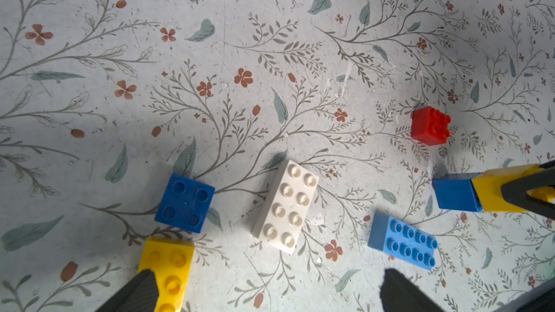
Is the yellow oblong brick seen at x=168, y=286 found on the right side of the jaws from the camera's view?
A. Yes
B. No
B. No
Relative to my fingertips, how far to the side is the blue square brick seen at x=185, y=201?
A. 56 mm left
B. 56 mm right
A. 56 mm left
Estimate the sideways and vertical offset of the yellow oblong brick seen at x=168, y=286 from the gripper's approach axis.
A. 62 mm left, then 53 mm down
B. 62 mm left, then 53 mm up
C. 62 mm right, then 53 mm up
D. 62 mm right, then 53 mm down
A. 62 mm left, then 53 mm down
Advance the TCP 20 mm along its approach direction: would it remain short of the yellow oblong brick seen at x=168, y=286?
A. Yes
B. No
A. Yes
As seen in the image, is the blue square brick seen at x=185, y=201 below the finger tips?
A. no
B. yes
A. no
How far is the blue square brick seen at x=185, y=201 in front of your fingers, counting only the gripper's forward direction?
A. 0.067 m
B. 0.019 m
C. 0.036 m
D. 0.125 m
A. 0.067 m
